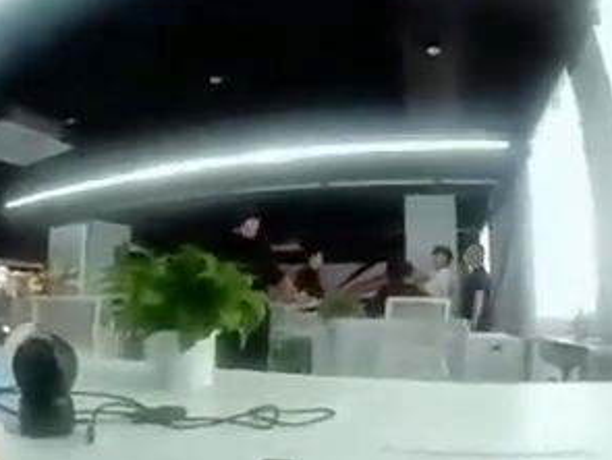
The distance separating the plant at column 181, row 297 and the spot at pixel column 534, row 110 is roughly 3.8 m.
The camera is separated from the plant at column 181, row 297 by 0.9 m.
In this image, the depth of the spot at pixel column 30, row 104 is roughly 3.0 m.
Between the spot at pixel column 15, row 117 and the spot at pixel column 602, row 179, the lens is nearest to the spot at pixel column 602, row 179.
